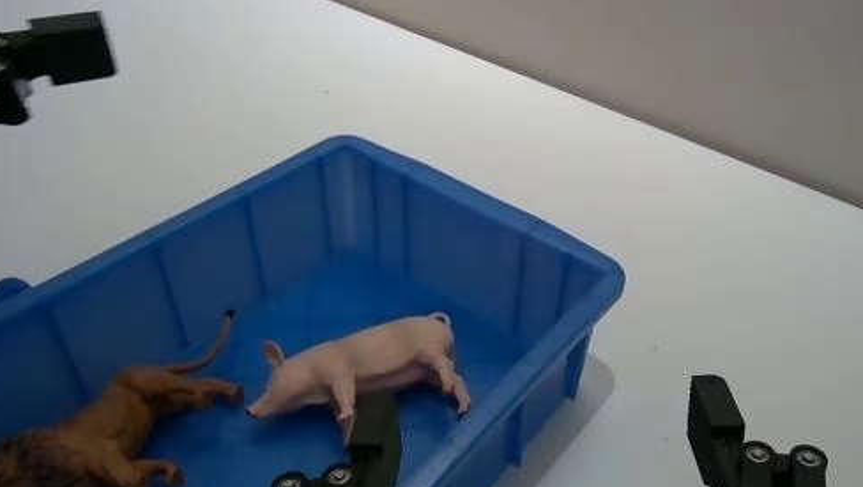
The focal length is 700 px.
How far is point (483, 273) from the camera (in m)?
0.35
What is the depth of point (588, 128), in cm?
54.2
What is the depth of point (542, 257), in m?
0.33
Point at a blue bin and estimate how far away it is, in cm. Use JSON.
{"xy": [352, 238], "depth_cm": 39.9}
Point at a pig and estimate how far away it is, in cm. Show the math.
Position in the image: (404, 353)
Opposite edges: (257, 399), (456, 366)
Size in pixels = √((456 - 257)² + (399 - 366)²) = 202 px
Physical size ≈ 8.7 cm
Depth = focal length · physical size / size in pixels = 700 · 8.7 / 202 = 30.1 cm
